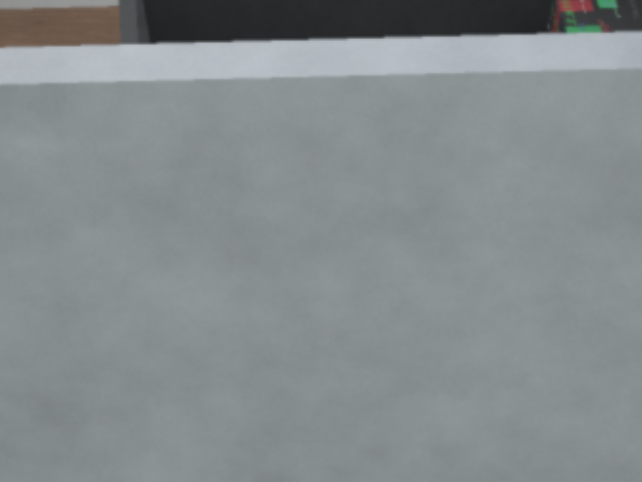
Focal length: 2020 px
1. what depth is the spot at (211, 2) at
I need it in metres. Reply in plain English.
The spot at (211, 2) sits about 1.42m away.
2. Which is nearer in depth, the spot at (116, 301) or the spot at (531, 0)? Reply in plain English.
The spot at (116, 301) sits closer.
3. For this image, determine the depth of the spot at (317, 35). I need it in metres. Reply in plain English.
The spot at (317, 35) sits about 1.45m away.
